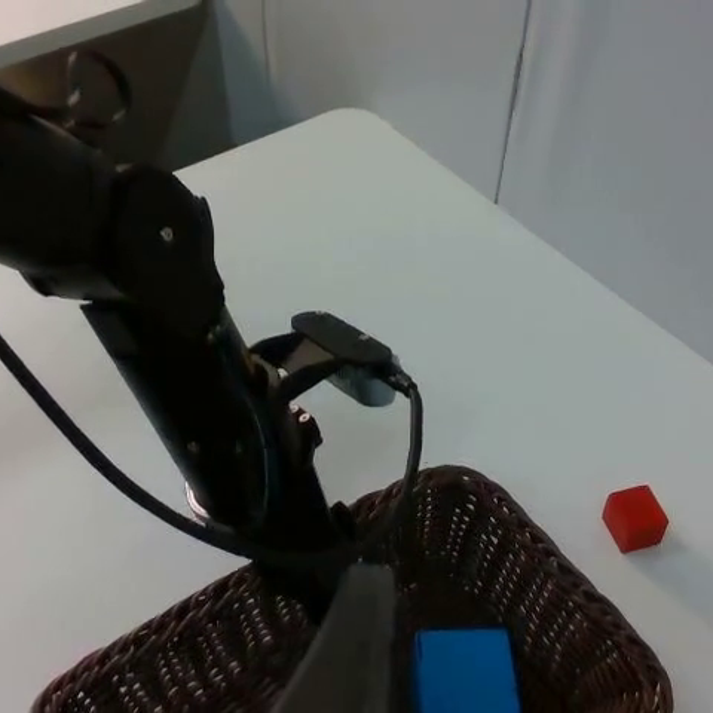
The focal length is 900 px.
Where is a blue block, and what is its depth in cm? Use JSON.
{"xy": [464, 673], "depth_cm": 46.5}
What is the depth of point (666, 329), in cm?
72.8
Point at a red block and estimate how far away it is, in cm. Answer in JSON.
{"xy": [635, 519], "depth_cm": 57.6}
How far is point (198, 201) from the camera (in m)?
0.345
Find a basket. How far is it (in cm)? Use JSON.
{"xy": [565, 632], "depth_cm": 51.1}
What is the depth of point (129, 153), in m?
1.249
